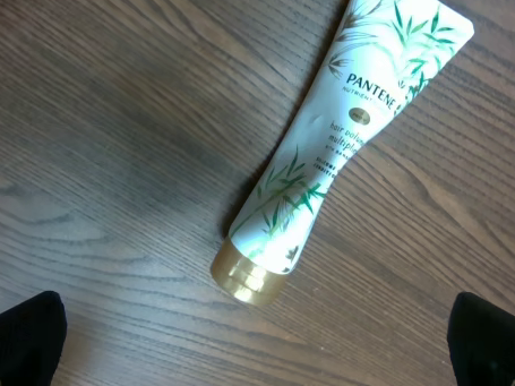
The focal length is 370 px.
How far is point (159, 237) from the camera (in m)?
0.265
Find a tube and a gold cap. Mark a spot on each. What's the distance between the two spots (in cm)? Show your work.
Tube: pixel (401, 35), depth ≈ 20.3 cm
Gold cap: pixel (255, 284), depth ≈ 22.3 cm
Offset across the image ≈ 16.5 cm
Depth offset = 22.3 - 20.3 = 2.0 cm
Total distance = √(offset across the image² + depth offset²) = √(16.5² + 2.0²) = 16.6 cm
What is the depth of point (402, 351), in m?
0.314
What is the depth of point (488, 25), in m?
0.233
